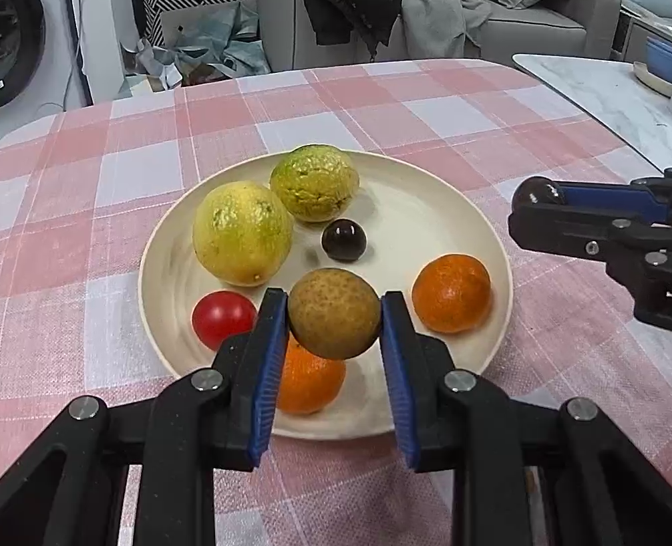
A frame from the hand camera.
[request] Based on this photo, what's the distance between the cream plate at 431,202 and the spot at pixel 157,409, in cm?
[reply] Approximately 22.3 cm.
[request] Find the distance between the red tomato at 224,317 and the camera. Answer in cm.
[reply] Approximately 17.8 cm.
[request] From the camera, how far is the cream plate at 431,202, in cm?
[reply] Approximately 25.9 cm.
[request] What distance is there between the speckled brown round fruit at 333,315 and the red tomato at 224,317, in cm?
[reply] Approximately 8.5 cm.
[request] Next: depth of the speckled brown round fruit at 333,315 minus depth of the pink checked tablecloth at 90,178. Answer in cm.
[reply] Approximately -17.9 cm.
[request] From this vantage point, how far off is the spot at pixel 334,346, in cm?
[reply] Approximately 11.2 cm.
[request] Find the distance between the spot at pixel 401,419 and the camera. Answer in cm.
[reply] Approximately 8.4 cm.
